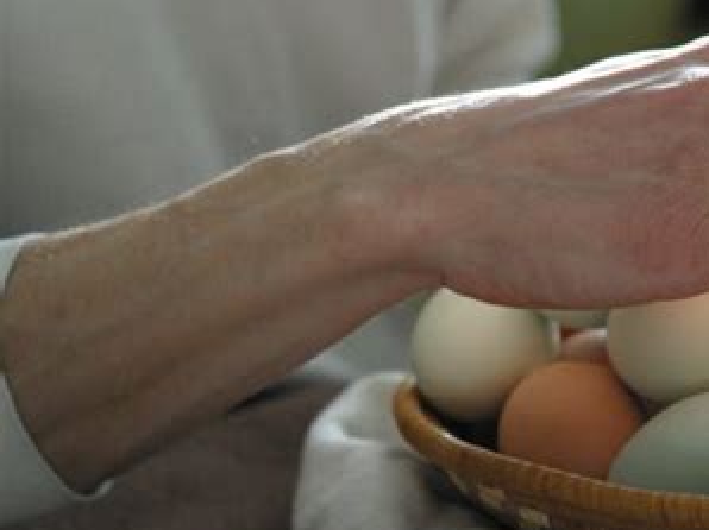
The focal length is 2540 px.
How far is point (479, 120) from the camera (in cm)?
71.2
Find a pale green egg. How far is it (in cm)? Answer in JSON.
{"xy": [705, 445], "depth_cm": 69.0}
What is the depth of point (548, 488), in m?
0.666
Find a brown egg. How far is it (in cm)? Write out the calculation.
Pixel: (569, 419)
Endpoints: (498, 426), (641, 412)
Span in pixels = √((641 − 498)² + (426 − 412)²) = 144 px
Physical span ≈ 4.1 cm
Distance from the camera = focal length × physical span / span in pixels = 2540 × 4.1 / 144 = 72.3 cm
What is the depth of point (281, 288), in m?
0.718
